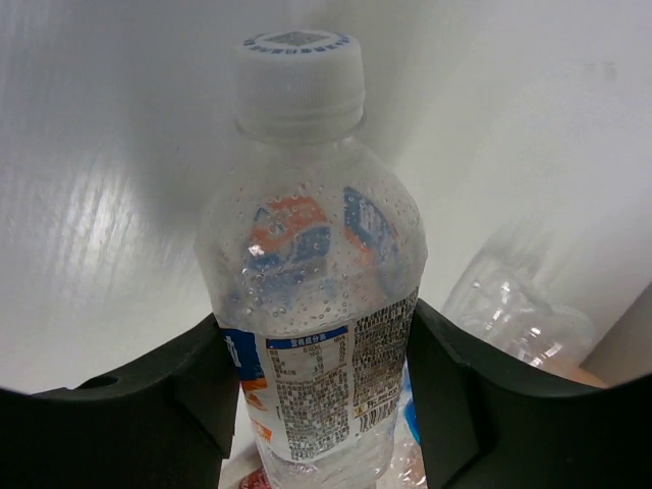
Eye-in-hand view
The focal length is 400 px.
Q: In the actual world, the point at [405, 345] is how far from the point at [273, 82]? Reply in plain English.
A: The direct distance between the point at [405, 345] and the point at [273, 82] works out to 6.9cm.
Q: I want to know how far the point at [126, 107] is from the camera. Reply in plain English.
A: The depth of the point at [126, 107] is 13.7cm.
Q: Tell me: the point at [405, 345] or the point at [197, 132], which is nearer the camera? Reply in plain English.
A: Of the point at [405, 345] and the point at [197, 132], the one in front from the camera's view is the point at [405, 345].
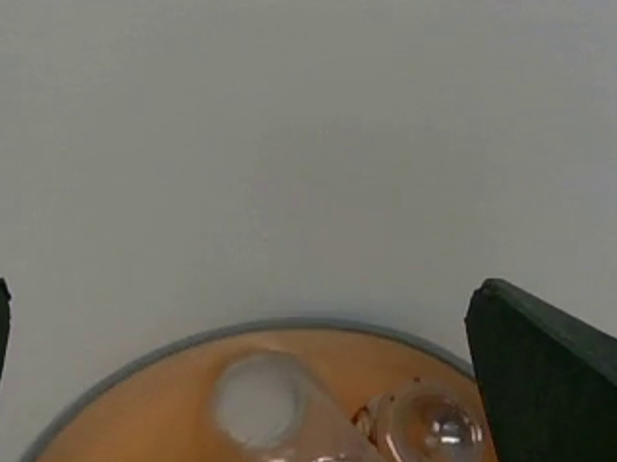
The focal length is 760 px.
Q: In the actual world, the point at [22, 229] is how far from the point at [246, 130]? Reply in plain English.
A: The direct distance between the point at [22, 229] and the point at [246, 130] works out to 16.6cm.
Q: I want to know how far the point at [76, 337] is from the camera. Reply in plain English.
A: The depth of the point at [76, 337] is 48.2cm.
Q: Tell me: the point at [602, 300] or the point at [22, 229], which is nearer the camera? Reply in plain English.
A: Of the point at [602, 300] and the point at [22, 229], the one in front from the camera's view is the point at [602, 300].
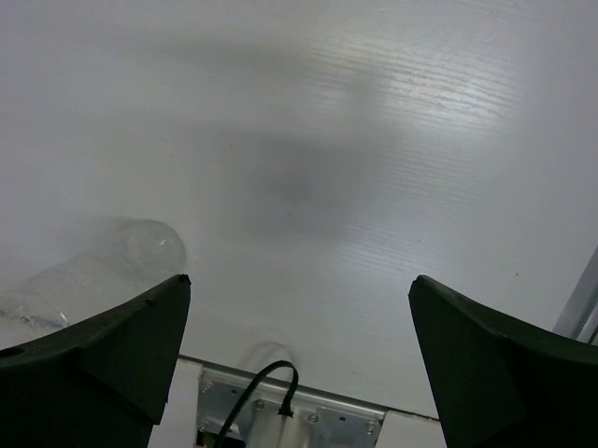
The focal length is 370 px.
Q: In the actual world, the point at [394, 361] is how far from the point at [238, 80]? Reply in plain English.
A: The direct distance between the point at [394, 361] and the point at [238, 80] works out to 29.8cm.
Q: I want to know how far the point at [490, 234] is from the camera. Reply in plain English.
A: The depth of the point at [490, 234] is 30.7cm.
